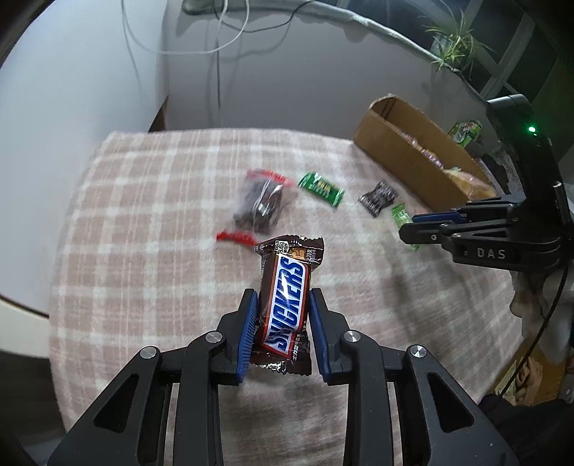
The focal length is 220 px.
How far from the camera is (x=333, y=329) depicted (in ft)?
0.274

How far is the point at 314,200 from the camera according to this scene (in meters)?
0.215

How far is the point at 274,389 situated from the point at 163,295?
0.106 metres

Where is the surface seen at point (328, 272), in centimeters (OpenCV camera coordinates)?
(3.8, 2.9, 18.3)

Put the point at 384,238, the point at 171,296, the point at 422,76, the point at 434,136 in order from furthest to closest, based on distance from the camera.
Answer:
the point at 422,76 > the point at 434,136 > the point at 384,238 > the point at 171,296

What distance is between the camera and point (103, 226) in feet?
0.502

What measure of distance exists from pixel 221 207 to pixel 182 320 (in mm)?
101

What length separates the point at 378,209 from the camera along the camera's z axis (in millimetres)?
226

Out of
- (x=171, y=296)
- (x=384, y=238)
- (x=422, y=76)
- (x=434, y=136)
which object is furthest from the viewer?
(x=422, y=76)

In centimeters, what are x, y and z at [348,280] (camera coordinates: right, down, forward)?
(5.6, 3.7, 18.3)

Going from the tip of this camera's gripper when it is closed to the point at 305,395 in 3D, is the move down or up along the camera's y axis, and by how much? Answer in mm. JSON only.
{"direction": "down", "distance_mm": 80}

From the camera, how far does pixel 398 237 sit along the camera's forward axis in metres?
0.219

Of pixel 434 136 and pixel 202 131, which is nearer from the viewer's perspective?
pixel 202 131

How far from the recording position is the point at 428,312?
0.602 ft

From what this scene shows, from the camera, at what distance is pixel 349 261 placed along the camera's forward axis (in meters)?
0.192

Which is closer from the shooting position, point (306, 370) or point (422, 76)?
point (306, 370)

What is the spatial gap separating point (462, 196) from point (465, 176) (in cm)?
3.3

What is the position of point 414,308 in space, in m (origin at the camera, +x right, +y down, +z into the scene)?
(0.130, 0.070, 0.183)

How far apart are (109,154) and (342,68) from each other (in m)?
0.617

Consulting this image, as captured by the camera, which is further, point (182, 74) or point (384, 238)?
point (182, 74)

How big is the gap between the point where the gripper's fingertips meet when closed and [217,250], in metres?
0.070

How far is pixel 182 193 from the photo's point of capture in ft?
0.613

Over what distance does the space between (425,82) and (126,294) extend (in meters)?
0.914

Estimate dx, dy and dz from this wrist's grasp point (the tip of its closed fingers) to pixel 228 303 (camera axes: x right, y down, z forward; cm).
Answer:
(-4.0, 1.3, 2.3)

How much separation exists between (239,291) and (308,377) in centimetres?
8.3

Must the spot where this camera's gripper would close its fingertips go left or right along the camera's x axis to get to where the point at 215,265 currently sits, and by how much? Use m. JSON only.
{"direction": "left", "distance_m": 0.052}

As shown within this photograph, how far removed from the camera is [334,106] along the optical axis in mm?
606
